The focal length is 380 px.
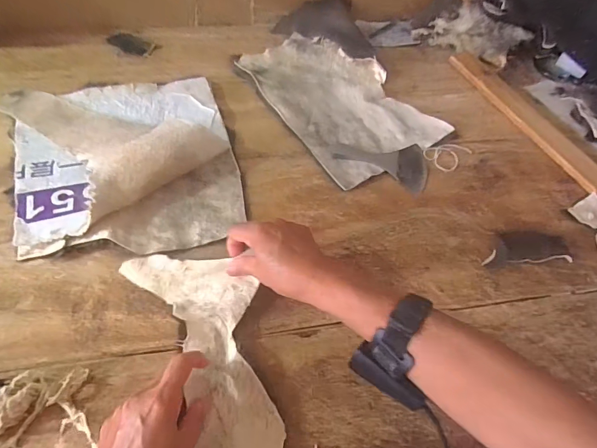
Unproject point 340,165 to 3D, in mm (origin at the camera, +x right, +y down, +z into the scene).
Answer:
(60, -85, 546)

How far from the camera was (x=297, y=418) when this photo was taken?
1.199 ft

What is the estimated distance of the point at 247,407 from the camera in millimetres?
356

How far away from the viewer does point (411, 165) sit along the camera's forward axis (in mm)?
562

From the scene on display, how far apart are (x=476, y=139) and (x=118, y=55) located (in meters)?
0.63

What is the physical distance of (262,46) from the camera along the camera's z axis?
712 mm

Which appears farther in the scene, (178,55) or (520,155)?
(178,55)

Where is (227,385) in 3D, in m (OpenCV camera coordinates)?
(-0.070, 0.156, 0.363)

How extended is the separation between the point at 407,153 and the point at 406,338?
352 millimetres

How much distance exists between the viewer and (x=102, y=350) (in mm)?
387

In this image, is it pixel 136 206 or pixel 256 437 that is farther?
pixel 136 206

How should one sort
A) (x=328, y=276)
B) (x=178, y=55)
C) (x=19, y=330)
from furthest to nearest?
(x=178, y=55) > (x=19, y=330) > (x=328, y=276)

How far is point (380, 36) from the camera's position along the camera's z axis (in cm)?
76.7

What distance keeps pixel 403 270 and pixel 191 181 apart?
30.1 centimetres

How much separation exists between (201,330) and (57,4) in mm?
710

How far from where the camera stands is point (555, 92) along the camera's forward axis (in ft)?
2.31

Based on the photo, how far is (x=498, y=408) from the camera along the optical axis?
0.25m

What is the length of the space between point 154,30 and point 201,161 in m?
0.38

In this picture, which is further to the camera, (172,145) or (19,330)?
(172,145)

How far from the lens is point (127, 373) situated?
1.235 ft

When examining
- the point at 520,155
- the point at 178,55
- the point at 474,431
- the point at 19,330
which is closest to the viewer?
the point at 474,431

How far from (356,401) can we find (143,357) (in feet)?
0.73

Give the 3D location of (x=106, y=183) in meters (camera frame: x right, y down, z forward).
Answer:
(-0.229, -0.048, 0.440)
